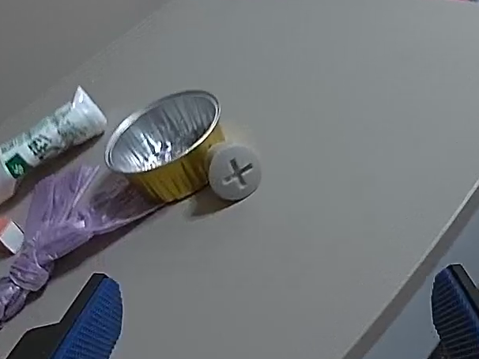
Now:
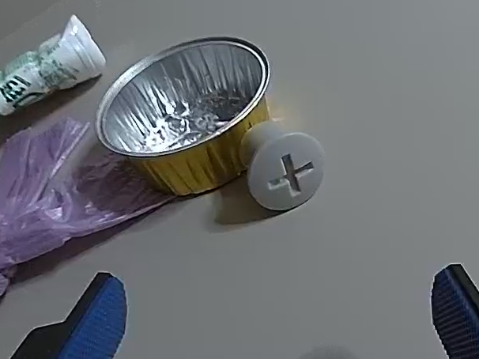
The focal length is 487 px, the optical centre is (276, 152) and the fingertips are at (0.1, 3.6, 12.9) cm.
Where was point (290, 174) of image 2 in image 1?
[237, 173]
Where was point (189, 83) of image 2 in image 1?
[169, 127]
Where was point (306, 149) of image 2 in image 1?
[246, 154]
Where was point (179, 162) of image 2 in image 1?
[165, 176]
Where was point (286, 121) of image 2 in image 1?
[239, 144]
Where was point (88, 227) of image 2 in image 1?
[105, 228]
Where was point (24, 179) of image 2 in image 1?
[53, 209]
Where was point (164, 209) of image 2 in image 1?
[158, 212]
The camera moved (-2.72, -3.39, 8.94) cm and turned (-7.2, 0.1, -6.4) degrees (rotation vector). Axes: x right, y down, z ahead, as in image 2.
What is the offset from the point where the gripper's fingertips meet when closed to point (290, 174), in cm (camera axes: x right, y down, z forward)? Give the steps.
Match in image 1: (237, 173)
Lens distortion: small
With the camera's turn undone = (237, 173) rotated by (7.2, -0.1, 6.4) degrees = (237, 107)
Disparity in y = 107 - 174 = -67 px
Pixels from centre = 107 - 152 = -45 px
Depth = (focal length * move down - pixels from centre * move ahead) / disparity = (487 * (-3.39) - (-45) * 8.94) / (-67) = (-1650.93 - (-402.3)) / (-67) = -1248.63 / (-67) = 18.6 cm
Right of the camera = (x - centre x) * depth / focal length = (290 - 276) * 18.6 / 487 = 0.5 cm
Down from the camera = (y - centre y) * depth / focal length = (174 - 152) * 18.6 / 487 = 0.8 cm
Offset = (right, down, depth) - fingertips = (0.5, 0.8, 18.6) - (0.1, 3.6, 12.9) = (0.4, -2.8, 5.7) cm
Would the fingertips close on that exact spot? no
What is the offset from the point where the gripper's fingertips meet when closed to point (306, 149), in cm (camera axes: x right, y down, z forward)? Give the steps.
Match in image 1: (246, 154)
Lens distortion: small
With the camera's turn undone = (246, 154) rotated by (7.2, -0.1, 6.4) degrees = (248, 89)
Disparity in y = 89 - 149 = -60 px
Pixels from centre = 89 - 152 = -63 px
Depth = (focal length * move down - pixels from centre * move ahead) / disparity = (487 * (-3.39) - (-63) * 8.94) / (-60) = (-1650.93 - (-563.22)) / (-60) = -1087.71 / (-60) = 18.1 cm
Right of the camera = (x - centre x) * depth / focal length = (306 - 276) * 18.1 / 487 = 1.1 cm
Down from the camera = (y - centre y) * depth / focal length = (149 - 152) * 18.1 / 487 = -0.1 cm
Offset = (right, down, depth) - fingertips = (1.1, -0.1, 18.1) - (0.1, 3.6, 12.9) = (1.0, -3.7, 5.2) cm
Would the fingertips close on that exact spot? no
